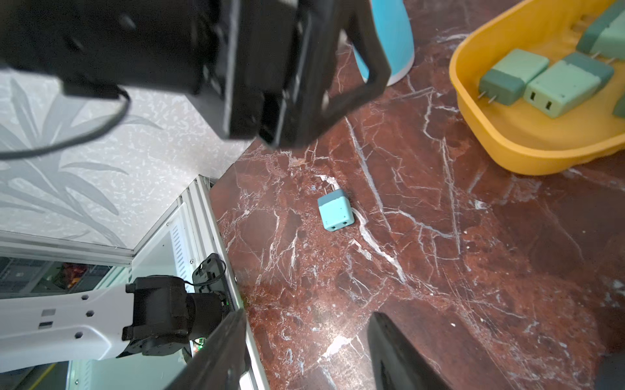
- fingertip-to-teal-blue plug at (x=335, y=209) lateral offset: 3.9 cm to the right
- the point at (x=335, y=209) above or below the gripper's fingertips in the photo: above
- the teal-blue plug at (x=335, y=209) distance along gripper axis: 20.2 cm
